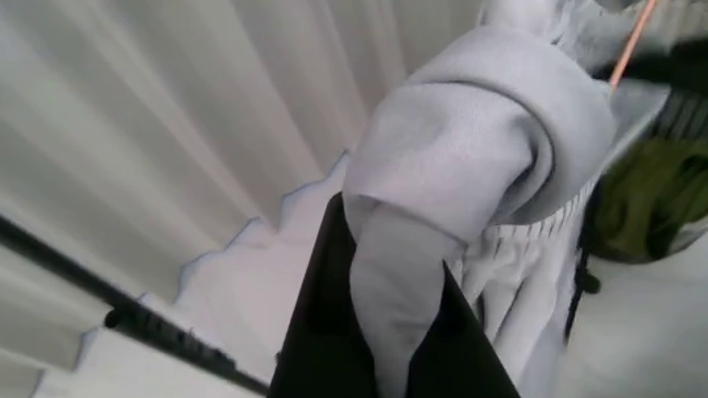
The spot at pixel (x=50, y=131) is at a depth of 940 mm.
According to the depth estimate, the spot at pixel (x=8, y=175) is 909 mm from the camera.
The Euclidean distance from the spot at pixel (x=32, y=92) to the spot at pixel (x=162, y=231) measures 548 mm.
